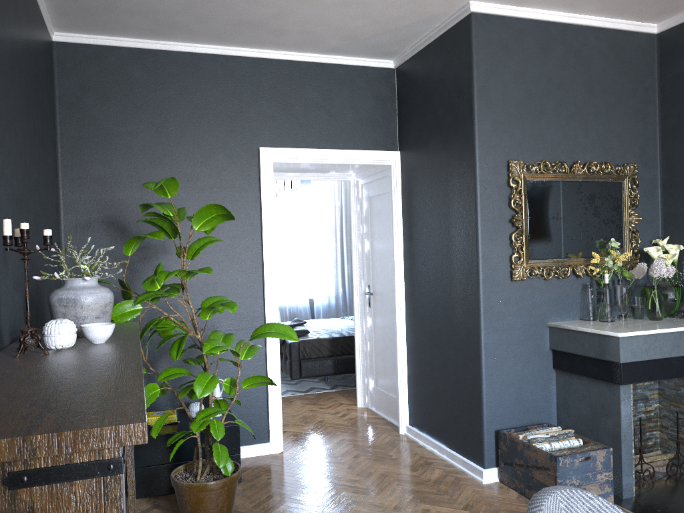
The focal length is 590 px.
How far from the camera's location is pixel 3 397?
1.30 m

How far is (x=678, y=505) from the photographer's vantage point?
3.30 m

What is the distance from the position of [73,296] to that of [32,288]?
2.24 ft

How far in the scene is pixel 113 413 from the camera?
1.12 meters

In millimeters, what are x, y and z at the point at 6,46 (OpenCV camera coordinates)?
(-1371, -897, 2419)

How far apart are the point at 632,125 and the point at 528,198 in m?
1.03

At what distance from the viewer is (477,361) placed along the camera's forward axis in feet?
12.4

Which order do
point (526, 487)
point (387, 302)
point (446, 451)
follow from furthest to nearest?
1. point (387, 302)
2. point (446, 451)
3. point (526, 487)

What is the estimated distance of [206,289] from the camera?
4277 mm

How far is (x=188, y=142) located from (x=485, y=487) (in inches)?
120

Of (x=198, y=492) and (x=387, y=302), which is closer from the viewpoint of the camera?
(x=198, y=492)

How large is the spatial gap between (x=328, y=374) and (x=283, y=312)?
281 cm

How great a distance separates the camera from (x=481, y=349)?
3730 mm

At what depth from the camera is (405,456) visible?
4.25 m

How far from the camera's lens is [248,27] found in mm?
3943

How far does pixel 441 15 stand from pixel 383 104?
985 millimetres

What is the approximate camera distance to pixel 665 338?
3436mm

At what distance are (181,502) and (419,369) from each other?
2081 millimetres

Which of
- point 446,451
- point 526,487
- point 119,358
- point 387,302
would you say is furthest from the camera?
point 387,302

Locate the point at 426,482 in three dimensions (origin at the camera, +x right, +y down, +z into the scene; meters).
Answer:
(0.54, 1.37, 3.76)

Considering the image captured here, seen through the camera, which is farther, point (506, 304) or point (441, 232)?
point (441, 232)

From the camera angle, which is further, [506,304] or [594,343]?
[506,304]

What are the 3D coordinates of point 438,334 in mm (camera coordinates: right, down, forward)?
(693, 495, 4252)
